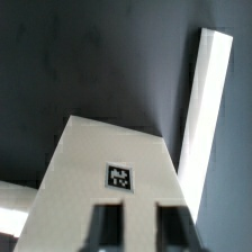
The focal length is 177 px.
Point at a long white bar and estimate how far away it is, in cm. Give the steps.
Pixel: (205, 101)
Endpoints: (185, 123), (214, 128)
Apparent size = sqrt((214 - 185)^2 + (128 - 123)^2) = 29 px
Physical size ≈ 3.6 cm
Depth = focal length * physical size / apparent size = 177 * 3.6 / 29 = 22.0 cm
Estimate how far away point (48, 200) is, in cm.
12.7
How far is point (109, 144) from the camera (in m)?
0.195
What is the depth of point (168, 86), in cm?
22.3
